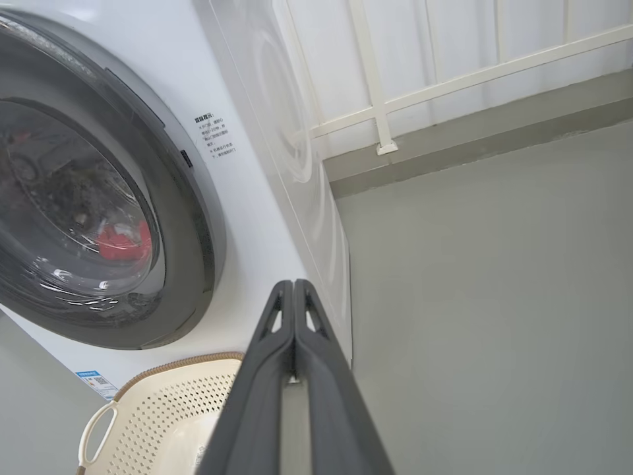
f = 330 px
I want the one farther from the camera, pixel (364, 257) or pixel (537, 455).

pixel (364, 257)

depth from camera for pixel (468, 256)
In cm, please. Number only.

76.9

Would you say pixel (50, 318) sits under 20cm away from the camera? (Y/N)

N

In three-dimensional space, how far apart are pixel (50, 318) and pixel (364, 257) in cm? Number only.

69.7

Guess how far pixel (114, 130) is from the lens. In cm, please. Number only.

31.1

